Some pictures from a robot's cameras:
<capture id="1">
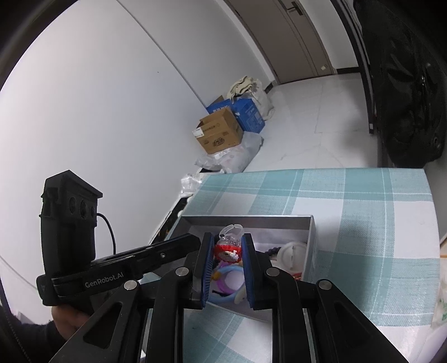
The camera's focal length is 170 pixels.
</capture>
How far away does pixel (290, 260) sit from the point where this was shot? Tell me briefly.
It's about 6.5 in away.
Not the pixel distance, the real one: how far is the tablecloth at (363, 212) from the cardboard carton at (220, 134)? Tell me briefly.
That's roughly 39.1 in.
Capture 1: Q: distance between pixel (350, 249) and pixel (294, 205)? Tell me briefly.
The distance is about 4.1 in.
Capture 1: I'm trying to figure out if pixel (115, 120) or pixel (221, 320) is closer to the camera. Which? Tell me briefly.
That's pixel (221, 320).
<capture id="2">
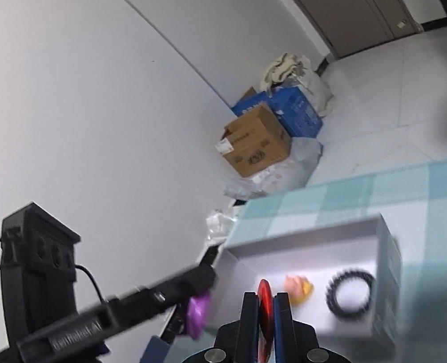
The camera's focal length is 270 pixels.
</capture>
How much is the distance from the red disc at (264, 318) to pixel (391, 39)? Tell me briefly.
About 98.3 in apart.
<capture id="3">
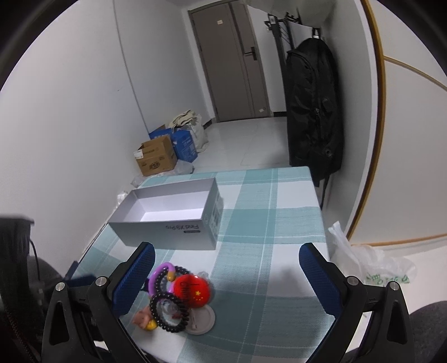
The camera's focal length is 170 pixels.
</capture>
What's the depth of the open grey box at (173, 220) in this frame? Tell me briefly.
It's roughly 8.2 in from the lens.
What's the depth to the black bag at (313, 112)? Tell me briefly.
It's roughly 14.4 in from the lens.
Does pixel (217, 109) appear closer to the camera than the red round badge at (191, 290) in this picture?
Nope.
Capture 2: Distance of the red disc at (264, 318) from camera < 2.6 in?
Nope.
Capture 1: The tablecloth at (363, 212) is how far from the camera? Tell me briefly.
Estimated at 6.3 in.
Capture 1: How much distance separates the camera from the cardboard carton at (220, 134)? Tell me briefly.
I'd estimate 41.1 in.
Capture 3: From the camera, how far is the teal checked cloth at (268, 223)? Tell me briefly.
About 9.9 in from the camera.
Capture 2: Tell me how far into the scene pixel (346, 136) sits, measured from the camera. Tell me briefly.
I'd say 47.2 in.
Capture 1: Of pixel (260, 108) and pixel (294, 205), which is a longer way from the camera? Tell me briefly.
Pixel (260, 108), I'd say.
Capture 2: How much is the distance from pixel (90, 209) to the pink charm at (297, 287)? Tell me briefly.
~35.5 in
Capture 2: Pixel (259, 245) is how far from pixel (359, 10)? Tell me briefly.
roughly 92.8 in
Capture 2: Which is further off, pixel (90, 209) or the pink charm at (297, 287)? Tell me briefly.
The more distant is pixel (90, 209).
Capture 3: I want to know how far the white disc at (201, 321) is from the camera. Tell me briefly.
Approximately 5.9 in.
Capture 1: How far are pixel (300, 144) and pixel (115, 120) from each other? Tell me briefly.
approx 43.8 in
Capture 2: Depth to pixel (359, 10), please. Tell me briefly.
Estimated at 69.1 in.
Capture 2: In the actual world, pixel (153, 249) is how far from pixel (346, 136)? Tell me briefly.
Straight line: 39.3 in.
